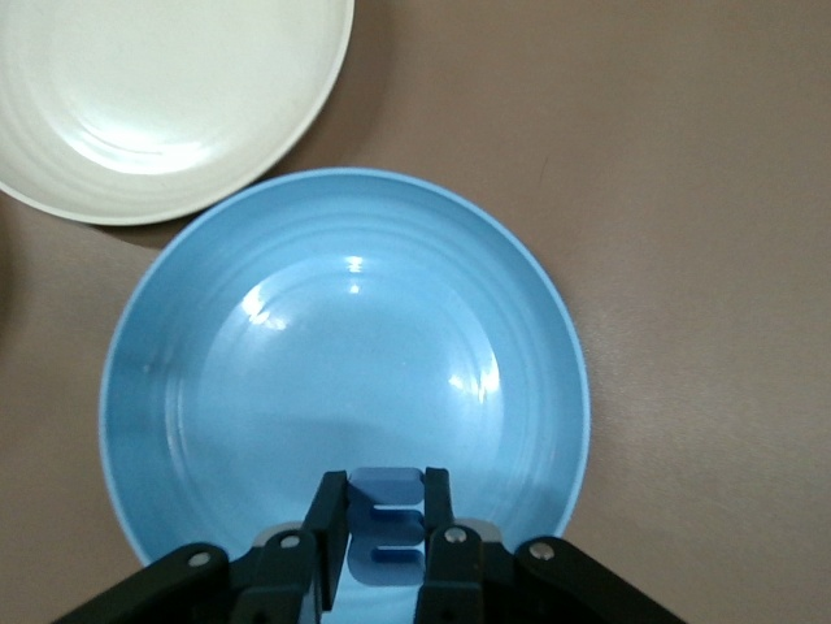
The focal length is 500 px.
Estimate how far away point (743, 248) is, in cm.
22.8
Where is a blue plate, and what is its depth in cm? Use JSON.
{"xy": [344, 319], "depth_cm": 22.7}
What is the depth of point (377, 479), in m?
0.14
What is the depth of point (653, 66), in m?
0.24
